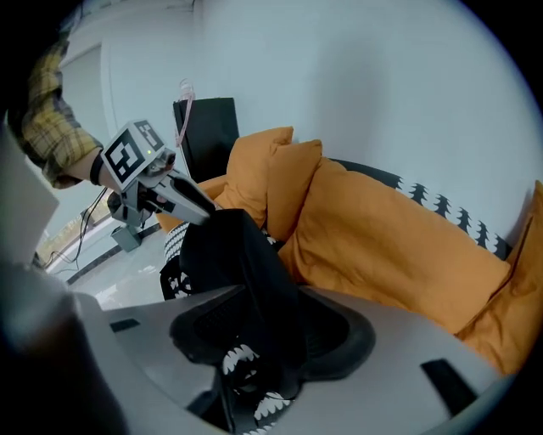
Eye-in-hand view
Input: The spot at pixel (232, 147) or the spot at pixel (234, 186): which one is farther away from the camera?
(a) the spot at pixel (234, 186)
(b) the spot at pixel (232, 147)
Output: b
Input: At what distance from the camera does the spot at pixel (253, 125) appear?
(a) 636 millimeters
(b) 385 millimeters
Output: a
Input: I'm trying to tell which is farther from the camera, the spot at pixel (156, 240) or the spot at pixel (236, 110).
(a) the spot at pixel (156, 240)
(b) the spot at pixel (236, 110)
Output: a
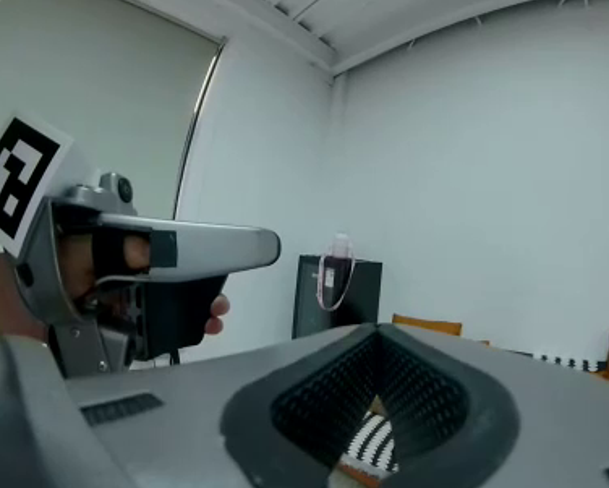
Input: The spot at pixel (476, 235) or the spot at pixel (349, 20): which one is farther away from the camera?
(a) the spot at pixel (476, 235)
(b) the spot at pixel (349, 20)
Output: b
Input: At what distance from the camera does the spot at pixel (344, 203) appear?
(a) 1834 millimeters
(b) 847 millimeters
Output: a
Input: I'm trying to tell which is farther from the camera, the spot at pixel (313, 106) or the spot at pixel (216, 154).
(a) the spot at pixel (313, 106)
(b) the spot at pixel (216, 154)
Output: a
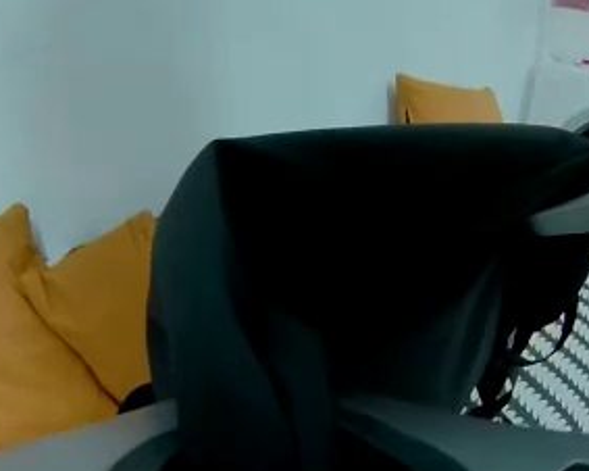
Input: The spot at pixel (515, 90) or the spot at pixel (188, 69): which one is farther away from the camera?
(a) the spot at pixel (515, 90)
(b) the spot at pixel (188, 69)
Output: a
Input: At what distance from the camera does the spot at pixel (329, 23) appear?
(a) 122 millimeters
(b) 511 millimeters
(c) 60 millimeters
(d) 250 millimeters
Output: b
Input: I'm trying to tell which is farther from the camera, the spot at pixel (188, 151) or the spot at pixel (1, 390).
(a) the spot at pixel (1, 390)
(b) the spot at pixel (188, 151)
Output: b
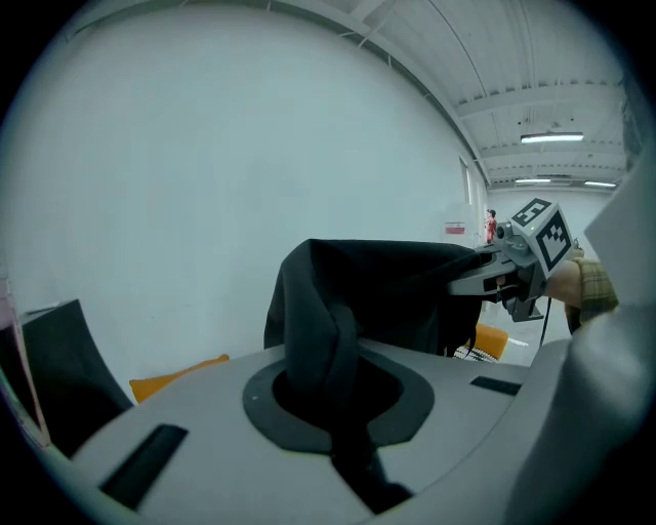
Input: The spot at pixel (293, 189) or the spot at pixel (342, 219): which one is farther away from the camera?
(a) the spot at pixel (293, 189)
(b) the spot at pixel (342, 219)
Output: b
Input: At what distance from the camera does the spot at pixel (215, 246) appear?
(a) 741 millimeters
(b) 419 millimeters
(c) 1309 millimeters
Output: b
Input: I'm trying to tell which is farther from the camera, the spot at pixel (195, 178) or the spot at pixel (302, 156).
(a) the spot at pixel (302, 156)
(b) the spot at pixel (195, 178)
Output: a
